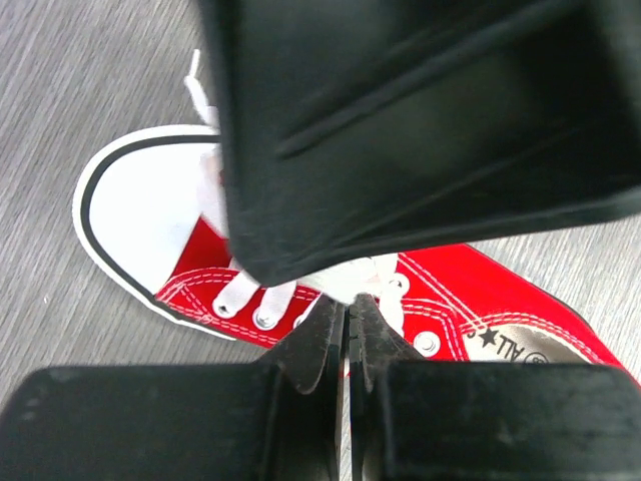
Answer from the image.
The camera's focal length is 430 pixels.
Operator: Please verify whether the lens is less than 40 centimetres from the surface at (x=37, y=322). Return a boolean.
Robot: true
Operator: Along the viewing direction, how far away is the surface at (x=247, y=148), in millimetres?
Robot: 72 millimetres
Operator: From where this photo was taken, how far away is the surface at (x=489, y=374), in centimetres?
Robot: 3.3 centimetres
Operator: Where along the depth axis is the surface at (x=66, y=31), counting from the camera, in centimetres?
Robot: 21.2 centimetres
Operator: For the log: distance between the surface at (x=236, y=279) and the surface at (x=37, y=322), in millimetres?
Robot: 111 millimetres
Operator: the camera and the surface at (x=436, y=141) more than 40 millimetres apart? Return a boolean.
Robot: true
